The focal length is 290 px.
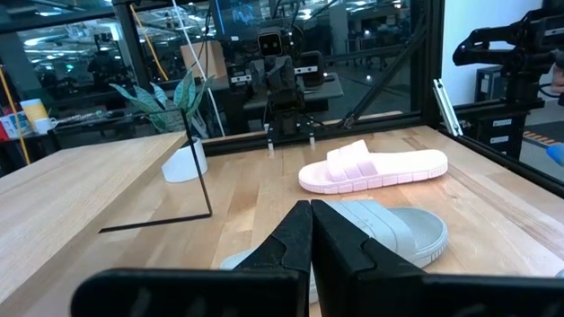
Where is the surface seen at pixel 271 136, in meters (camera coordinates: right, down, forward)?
(-0.028, -0.058, 0.785)

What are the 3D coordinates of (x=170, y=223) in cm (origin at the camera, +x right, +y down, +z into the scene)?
(-19.1, 11.1, 49.6)

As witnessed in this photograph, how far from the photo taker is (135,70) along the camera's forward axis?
1175mm

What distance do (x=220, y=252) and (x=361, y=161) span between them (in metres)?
0.265

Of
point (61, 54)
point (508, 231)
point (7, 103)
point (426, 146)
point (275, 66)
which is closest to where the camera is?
point (508, 231)

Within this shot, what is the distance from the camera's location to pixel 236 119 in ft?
3.724

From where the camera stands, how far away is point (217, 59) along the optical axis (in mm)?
1370

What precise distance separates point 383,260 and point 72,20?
11.125 feet

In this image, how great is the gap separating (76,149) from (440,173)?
0.581 metres

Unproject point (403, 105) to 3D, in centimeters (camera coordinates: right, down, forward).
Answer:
(35.3, -15.4, 84.2)

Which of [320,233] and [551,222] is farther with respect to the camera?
[551,222]

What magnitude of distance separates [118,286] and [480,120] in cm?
91.2

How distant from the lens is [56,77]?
8.683ft

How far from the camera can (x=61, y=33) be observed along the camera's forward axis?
2606mm

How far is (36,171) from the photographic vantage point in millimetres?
354

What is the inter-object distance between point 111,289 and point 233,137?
90.1 cm

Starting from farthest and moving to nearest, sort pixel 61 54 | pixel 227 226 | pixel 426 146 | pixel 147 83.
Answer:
pixel 61 54
pixel 147 83
pixel 426 146
pixel 227 226

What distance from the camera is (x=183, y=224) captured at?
48.9cm

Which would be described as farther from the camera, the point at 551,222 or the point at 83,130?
the point at 83,130

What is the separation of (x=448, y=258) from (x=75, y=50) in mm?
3284

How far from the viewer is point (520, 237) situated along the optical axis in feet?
1.103

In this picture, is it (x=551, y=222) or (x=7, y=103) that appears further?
(x=7, y=103)

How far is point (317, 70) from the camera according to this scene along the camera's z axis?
1.878 feet
